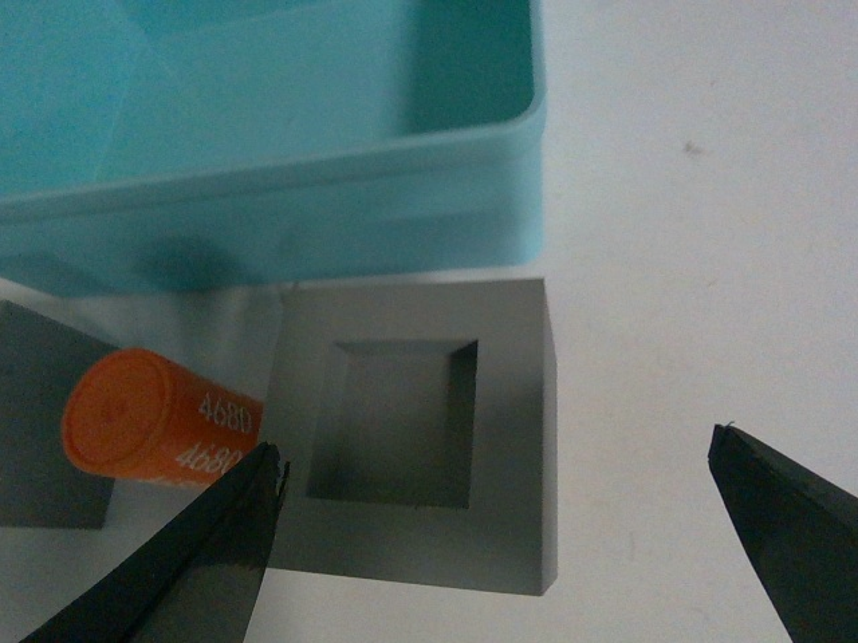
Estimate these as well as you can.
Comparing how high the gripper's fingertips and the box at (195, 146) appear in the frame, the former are lower.
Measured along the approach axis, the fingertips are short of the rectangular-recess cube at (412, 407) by 6.4 centimetres.
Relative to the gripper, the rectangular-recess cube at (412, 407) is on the left.
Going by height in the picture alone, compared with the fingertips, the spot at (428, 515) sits lower.
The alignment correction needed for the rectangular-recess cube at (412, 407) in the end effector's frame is 1.4 centimetres to the left and 4.2 centimetres down.
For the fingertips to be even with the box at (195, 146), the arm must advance 29.4 centimetres.
